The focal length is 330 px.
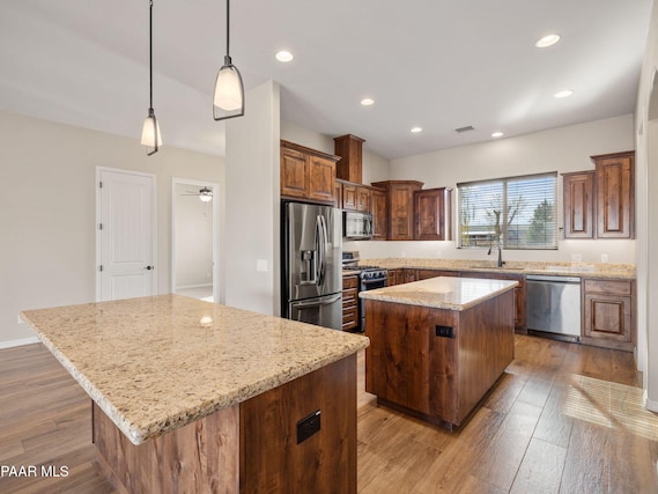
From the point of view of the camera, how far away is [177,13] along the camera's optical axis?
236cm

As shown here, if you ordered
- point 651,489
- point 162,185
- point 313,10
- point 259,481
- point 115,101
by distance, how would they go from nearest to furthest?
point 259,481 → point 651,489 → point 313,10 → point 115,101 → point 162,185

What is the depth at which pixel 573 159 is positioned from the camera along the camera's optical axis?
15.6 feet

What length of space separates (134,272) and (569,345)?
6.02 m

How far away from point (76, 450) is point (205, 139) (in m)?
4.27

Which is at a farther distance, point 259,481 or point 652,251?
point 652,251

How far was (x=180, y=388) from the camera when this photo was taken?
0.86 m

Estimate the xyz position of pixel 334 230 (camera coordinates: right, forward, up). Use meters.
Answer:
(0.07, 4.10, 0.20)

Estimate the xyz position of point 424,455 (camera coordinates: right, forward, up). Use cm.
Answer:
(59, 205, -127)

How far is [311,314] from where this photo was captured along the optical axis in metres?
3.72

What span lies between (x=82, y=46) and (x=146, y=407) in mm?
3334

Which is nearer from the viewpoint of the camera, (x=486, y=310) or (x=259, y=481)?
(x=259, y=481)

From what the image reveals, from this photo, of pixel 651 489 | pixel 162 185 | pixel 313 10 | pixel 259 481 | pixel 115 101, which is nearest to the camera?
pixel 259 481

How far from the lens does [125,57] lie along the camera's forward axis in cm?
296

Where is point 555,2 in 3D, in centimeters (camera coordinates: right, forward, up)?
(154, 230, 166)

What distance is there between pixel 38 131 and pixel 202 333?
4532 mm

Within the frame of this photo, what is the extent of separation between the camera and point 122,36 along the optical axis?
2643mm

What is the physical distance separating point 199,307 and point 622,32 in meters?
3.72

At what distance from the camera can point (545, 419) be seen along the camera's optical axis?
2.44 metres

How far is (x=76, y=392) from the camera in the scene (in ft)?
9.47

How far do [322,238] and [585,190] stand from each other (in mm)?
3537

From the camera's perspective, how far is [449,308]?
7.31 ft
